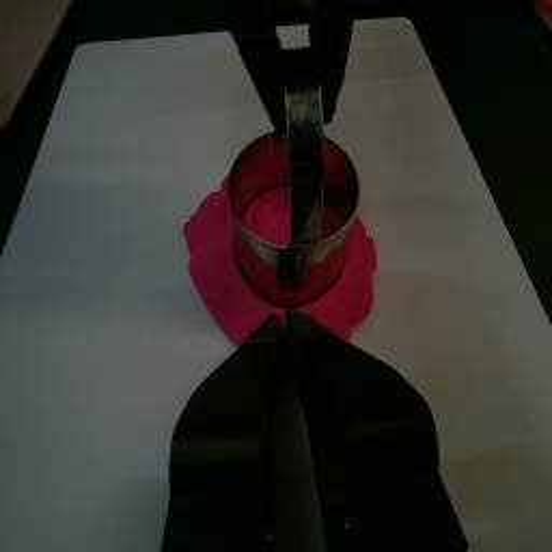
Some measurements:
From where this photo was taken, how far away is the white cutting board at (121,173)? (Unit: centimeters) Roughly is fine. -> Around 20 cm.
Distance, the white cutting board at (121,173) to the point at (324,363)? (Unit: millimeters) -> About 167 mm.
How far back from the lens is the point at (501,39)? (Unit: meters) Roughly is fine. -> Somewhere near 0.26 m.
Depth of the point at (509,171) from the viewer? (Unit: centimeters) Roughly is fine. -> About 20 cm from the camera.
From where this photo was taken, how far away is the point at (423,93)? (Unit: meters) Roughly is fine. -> About 0.23 m from the camera.
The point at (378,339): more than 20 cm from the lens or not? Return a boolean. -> False
